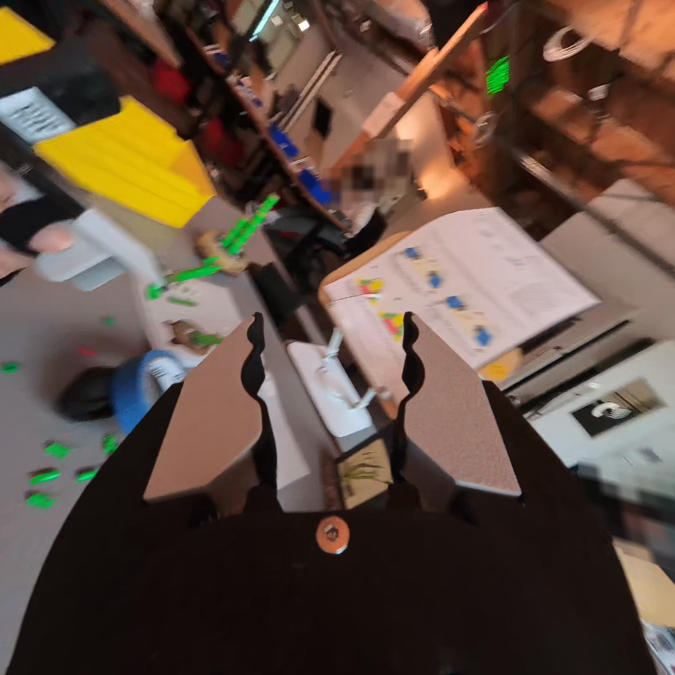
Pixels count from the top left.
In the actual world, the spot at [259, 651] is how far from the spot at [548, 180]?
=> Approximately 200.6in.
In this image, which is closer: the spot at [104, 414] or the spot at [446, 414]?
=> The spot at [446, 414].
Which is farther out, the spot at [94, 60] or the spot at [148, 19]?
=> The spot at [148, 19].
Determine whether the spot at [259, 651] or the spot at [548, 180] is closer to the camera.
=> The spot at [259, 651].
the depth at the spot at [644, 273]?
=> Approximately 133.2in.
